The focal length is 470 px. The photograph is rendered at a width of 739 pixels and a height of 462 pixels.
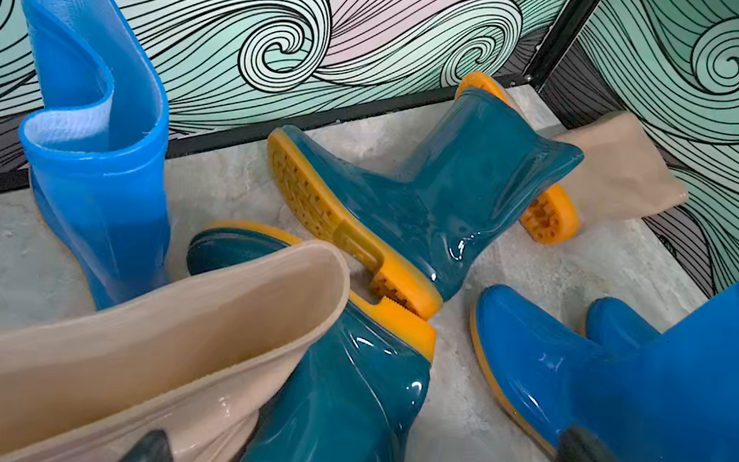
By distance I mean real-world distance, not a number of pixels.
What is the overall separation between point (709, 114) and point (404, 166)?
0.440 meters

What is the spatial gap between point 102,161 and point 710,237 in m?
0.775

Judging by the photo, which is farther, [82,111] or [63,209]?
[63,209]

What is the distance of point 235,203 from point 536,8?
0.530 metres

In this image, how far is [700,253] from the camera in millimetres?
705

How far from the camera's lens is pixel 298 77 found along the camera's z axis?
0.581 meters

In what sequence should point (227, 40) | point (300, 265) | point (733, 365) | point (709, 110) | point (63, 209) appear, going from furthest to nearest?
point (709, 110) > point (227, 40) > point (733, 365) > point (63, 209) > point (300, 265)

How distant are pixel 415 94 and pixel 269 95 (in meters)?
0.243

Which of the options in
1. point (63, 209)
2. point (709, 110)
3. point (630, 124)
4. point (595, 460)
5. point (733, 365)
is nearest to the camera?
point (595, 460)

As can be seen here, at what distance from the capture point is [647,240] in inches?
26.02

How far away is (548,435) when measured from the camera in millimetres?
453

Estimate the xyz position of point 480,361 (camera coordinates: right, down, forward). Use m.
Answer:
(0.109, 0.118, 0.484)

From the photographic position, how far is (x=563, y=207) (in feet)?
1.852

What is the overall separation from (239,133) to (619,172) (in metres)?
0.523

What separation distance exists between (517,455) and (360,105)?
44.4 cm

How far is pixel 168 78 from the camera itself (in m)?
0.493

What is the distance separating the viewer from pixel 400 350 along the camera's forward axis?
421 mm

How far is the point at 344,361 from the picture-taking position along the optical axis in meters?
0.395

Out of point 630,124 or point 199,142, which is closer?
point 199,142

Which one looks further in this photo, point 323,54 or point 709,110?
point 709,110

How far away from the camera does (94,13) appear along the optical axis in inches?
9.03

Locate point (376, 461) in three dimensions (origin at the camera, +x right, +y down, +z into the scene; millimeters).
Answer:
(5, 160, 377)

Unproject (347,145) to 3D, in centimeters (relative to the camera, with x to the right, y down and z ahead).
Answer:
(-2.9, -10.6, 60.4)
